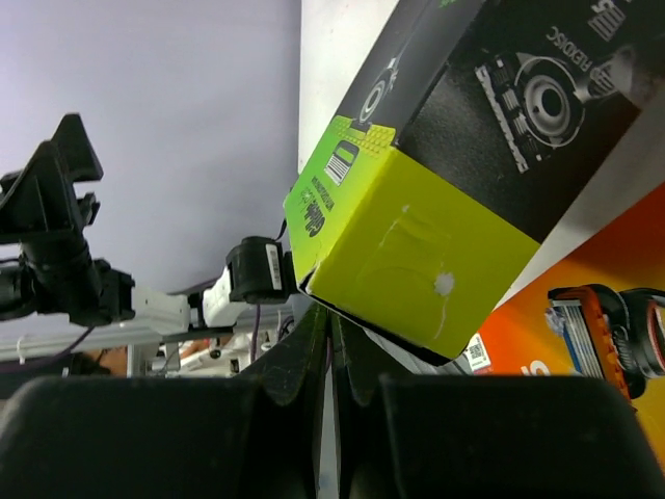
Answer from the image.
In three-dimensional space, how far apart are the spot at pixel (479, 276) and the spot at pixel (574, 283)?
83 millimeters.

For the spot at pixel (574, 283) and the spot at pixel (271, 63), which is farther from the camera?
The spot at pixel (271, 63).

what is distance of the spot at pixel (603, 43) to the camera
105 millimeters.

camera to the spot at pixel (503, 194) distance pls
109 millimeters.

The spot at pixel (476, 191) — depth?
109 millimeters.

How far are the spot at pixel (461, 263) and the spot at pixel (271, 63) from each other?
711 millimeters.

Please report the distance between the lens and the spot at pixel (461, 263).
112 millimeters.

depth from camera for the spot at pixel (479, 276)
113 millimeters.

